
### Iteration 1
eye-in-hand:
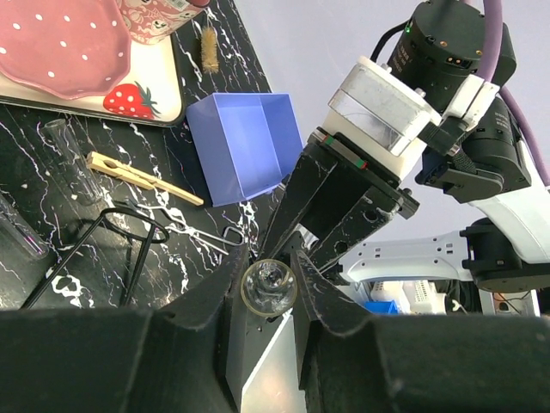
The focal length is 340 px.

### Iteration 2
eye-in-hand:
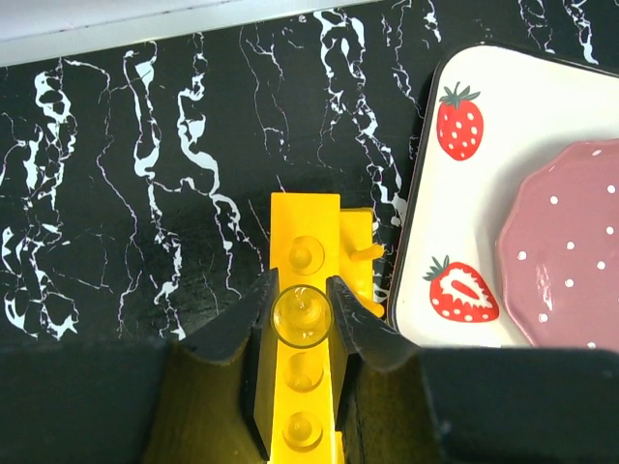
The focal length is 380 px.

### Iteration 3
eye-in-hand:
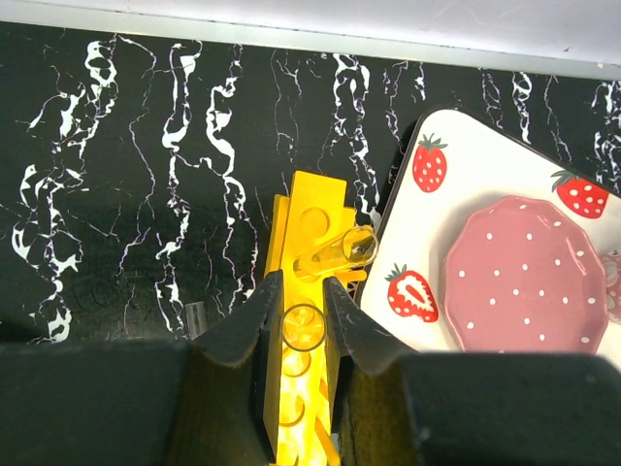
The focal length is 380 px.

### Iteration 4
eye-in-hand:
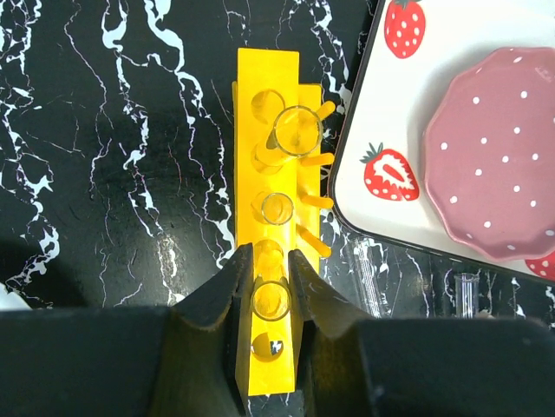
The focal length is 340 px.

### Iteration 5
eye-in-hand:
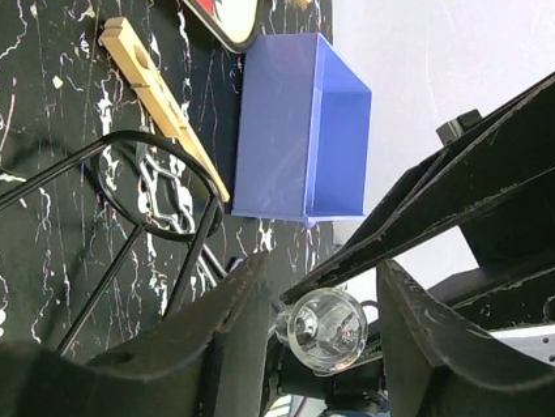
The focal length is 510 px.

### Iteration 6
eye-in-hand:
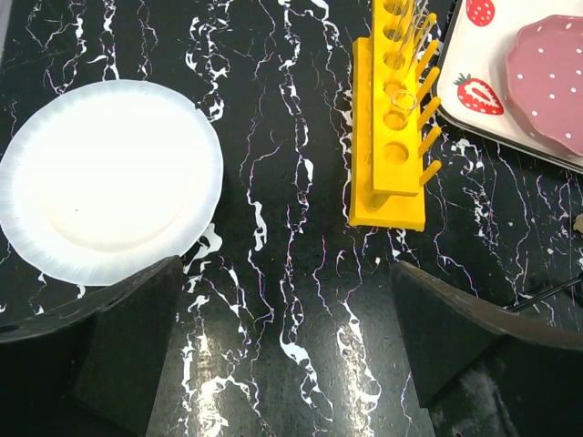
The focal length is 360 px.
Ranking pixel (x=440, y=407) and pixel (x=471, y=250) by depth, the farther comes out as pixel (x=471, y=250).
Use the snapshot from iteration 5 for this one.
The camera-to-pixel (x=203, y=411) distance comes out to 7 centimetres.
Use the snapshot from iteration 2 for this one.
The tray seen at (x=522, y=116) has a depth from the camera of 31 centimetres.
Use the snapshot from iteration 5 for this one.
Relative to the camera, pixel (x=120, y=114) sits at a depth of 33 centimetres.
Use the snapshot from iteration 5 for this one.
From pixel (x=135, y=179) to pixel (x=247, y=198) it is 14 centimetres.
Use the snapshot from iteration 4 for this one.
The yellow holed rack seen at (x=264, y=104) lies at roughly 21 centimetres from the camera.
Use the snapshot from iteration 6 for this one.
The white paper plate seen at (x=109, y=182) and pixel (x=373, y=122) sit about 27 centimetres from each other.
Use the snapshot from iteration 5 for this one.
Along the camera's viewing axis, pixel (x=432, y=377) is 7 centimetres out.
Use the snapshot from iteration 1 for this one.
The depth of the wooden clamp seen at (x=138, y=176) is 44 centimetres.
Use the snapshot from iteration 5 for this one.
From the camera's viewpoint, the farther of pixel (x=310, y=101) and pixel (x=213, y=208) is pixel (x=310, y=101).
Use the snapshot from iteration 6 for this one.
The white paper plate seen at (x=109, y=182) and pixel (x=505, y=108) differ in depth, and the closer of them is the white paper plate seen at (x=109, y=182).
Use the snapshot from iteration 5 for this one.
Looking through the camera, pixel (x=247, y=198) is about 47 centimetres away.
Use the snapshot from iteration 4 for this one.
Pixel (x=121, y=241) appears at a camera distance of 30 centimetres.
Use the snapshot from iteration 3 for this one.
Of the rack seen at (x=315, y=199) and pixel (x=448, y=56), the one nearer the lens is the rack seen at (x=315, y=199).
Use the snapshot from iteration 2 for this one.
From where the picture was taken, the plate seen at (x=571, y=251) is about 30 centimetres away.
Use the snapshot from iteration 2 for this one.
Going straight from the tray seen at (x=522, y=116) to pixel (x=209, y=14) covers 27 centimetres.
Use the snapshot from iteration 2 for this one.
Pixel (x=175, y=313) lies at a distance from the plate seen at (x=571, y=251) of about 32 centimetres.
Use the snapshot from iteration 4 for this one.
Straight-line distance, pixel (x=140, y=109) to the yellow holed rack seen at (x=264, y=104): 14 centimetres.
